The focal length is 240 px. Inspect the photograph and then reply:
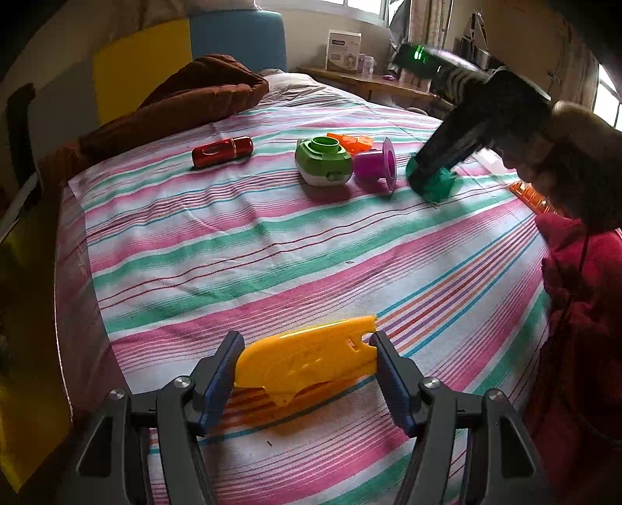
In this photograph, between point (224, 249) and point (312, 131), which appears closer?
point (224, 249)

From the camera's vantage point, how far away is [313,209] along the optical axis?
200 millimetres

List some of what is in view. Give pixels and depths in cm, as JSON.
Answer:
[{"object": "red metallic cylinder", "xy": [222, 152], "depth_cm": 23.6}, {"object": "purple flanged plastic cup", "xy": [376, 164], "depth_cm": 21.8}, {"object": "striped bedspread", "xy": [272, 241], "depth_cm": 17.2}, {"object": "green round plastic housing", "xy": [324, 163], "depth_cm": 20.0}]

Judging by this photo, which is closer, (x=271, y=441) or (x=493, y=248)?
(x=271, y=441)

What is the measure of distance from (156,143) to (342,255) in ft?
1.14

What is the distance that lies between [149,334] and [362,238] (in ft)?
0.54

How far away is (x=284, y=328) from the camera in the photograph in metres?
0.13

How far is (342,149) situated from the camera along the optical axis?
21.2 cm

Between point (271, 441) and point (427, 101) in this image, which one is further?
point (427, 101)

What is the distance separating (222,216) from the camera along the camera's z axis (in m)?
0.19

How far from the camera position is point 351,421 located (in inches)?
3.91

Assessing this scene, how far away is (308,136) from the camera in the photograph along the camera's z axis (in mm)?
305

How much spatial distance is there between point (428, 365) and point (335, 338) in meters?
0.07

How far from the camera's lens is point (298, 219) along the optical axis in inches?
7.49

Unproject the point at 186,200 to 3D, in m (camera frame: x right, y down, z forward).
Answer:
(-0.112, -0.067, 0.199)

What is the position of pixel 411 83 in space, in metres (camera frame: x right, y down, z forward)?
(0.673, -1.197, 1.057)

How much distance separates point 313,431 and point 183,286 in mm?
117

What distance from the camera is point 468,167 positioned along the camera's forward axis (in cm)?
31.2
